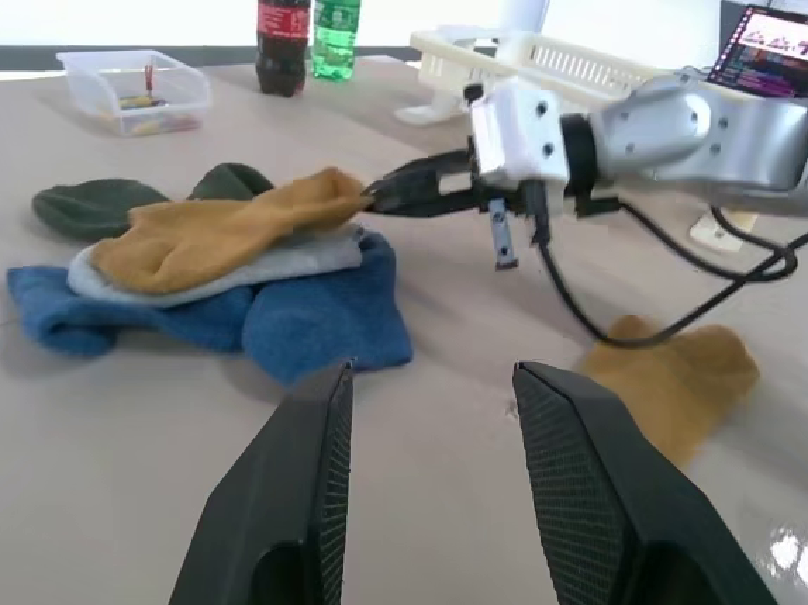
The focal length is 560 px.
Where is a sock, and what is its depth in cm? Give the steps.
Pixel: (180, 245)
Endpoints: (93, 263), (364, 207)
Apparent span = √((364 − 93)² + (263 − 207)²) = 277 px
Physical span ≈ 15.2 cm
Distance = focal length × physical span / apparent span = 560 × 15.2 / 277 = 30.7 cm
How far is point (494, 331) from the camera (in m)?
0.338
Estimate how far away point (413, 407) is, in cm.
27.4
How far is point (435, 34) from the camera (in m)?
0.603
